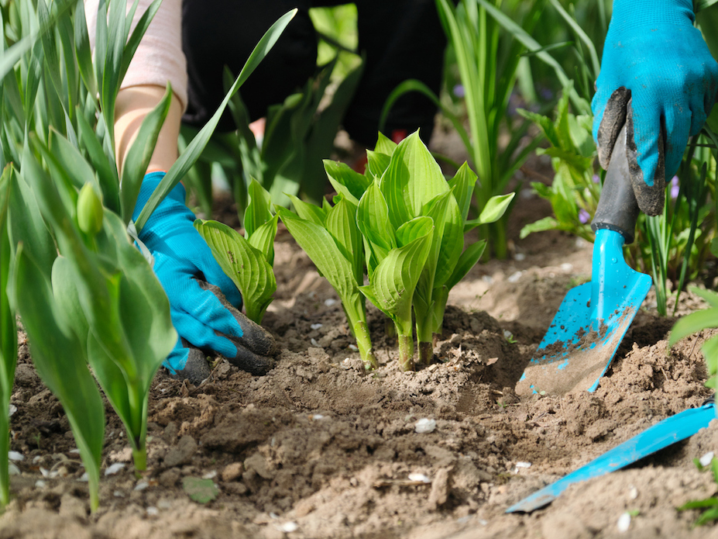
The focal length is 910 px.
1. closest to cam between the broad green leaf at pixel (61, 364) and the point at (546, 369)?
The broad green leaf at pixel (61, 364) is nearer.
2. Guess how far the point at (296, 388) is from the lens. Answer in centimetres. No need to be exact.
I'd say 73 centimetres.
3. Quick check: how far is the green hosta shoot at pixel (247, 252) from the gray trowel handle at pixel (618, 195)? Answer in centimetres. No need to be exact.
~32 centimetres
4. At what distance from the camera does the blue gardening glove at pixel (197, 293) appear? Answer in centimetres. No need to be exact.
The depth is 74 centimetres.
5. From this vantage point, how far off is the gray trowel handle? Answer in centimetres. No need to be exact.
77 centimetres.
